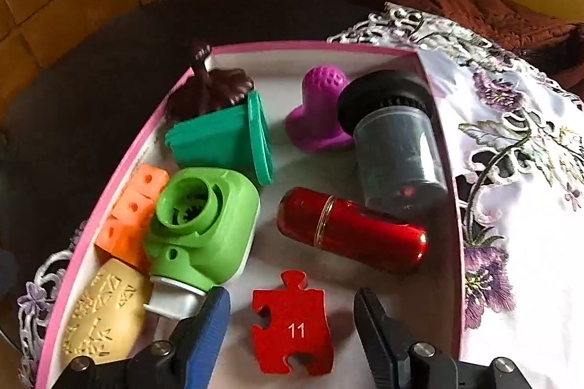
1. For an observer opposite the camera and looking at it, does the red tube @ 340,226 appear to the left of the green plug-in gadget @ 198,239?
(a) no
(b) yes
b
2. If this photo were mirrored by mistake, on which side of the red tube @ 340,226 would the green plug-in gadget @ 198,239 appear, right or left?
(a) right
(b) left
a
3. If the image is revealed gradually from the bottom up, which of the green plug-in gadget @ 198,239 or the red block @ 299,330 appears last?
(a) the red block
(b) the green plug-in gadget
b
